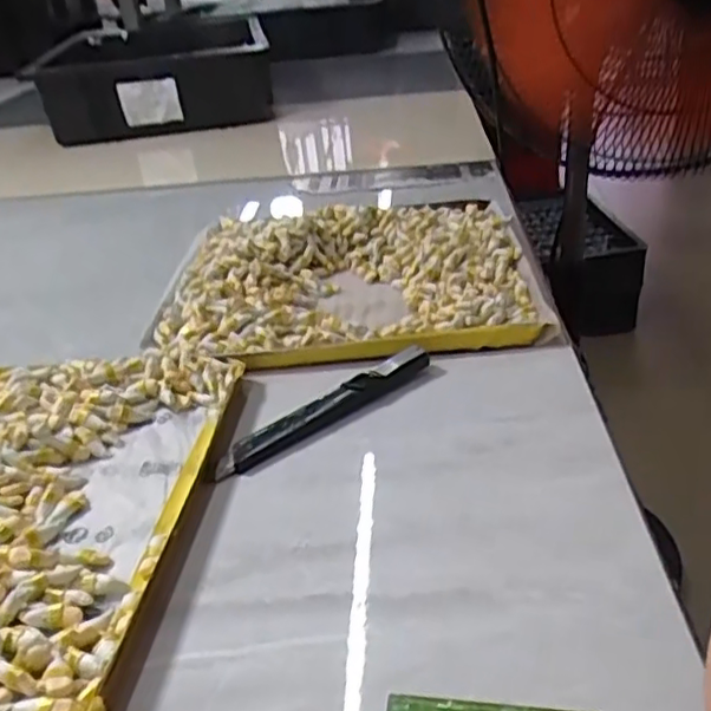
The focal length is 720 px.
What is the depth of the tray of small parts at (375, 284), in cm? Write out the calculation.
Edges: (150, 332), (537, 296)
Real span: about 26.2 cm
Span in pixels = sqrt((537 - 150)^2 + (332 - 296)^2) = 389 px
Depth = focal length * real span / span in pixels = 720 * 26.2 / 389 = 48.5 cm
